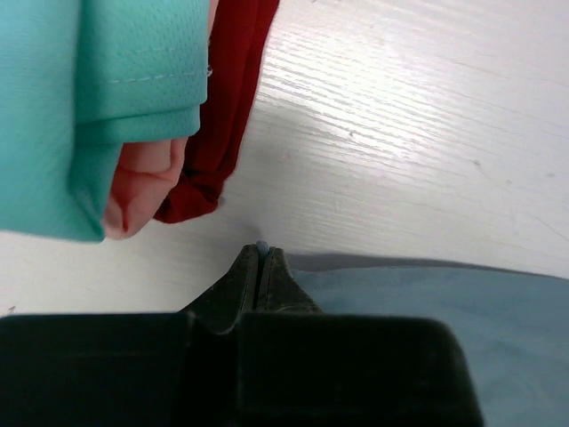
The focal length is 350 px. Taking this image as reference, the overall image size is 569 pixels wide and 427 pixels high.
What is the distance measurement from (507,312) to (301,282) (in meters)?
0.114

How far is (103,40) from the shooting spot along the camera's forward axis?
0.076 m

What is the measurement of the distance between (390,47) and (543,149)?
0.090 meters

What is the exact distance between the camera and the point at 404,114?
16.3 cm

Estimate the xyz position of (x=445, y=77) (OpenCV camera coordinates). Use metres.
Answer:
(0.077, -0.064, 0.159)

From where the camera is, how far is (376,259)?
0.182 m

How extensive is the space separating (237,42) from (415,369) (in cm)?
14.4

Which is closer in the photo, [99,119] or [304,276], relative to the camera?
[99,119]

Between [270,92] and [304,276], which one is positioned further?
[304,276]

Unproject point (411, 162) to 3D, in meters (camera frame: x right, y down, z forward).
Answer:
(0.065, -0.026, 0.169)

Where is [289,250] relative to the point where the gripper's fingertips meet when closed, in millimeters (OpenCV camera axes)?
(11, 1, 32)

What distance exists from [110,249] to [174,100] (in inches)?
4.89

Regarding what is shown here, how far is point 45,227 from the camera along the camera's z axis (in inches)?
3.05

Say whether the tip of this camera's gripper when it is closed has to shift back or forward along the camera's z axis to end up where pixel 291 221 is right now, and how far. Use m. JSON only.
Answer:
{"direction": "forward", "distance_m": 0.028}

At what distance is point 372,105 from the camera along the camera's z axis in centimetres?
16.2

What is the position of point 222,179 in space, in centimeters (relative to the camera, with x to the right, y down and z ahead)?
(-2.6, -1.8, 16.4)

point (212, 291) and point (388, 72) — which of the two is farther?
point (388, 72)

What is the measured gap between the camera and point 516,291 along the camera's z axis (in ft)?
0.606

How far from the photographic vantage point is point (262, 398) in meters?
0.030

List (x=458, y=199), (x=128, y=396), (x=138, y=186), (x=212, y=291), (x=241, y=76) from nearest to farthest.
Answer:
(x=128, y=396) < (x=212, y=291) < (x=138, y=186) < (x=241, y=76) < (x=458, y=199)

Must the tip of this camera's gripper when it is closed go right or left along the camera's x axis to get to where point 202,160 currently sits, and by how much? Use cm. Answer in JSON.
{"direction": "left", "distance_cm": 2.8}

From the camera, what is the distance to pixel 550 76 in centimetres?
15.8

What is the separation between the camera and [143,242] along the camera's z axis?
18.1cm

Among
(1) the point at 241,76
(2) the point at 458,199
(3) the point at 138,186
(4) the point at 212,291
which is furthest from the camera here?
(2) the point at 458,199

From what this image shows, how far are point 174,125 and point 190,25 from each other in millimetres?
24

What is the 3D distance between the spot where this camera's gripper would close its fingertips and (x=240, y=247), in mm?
35
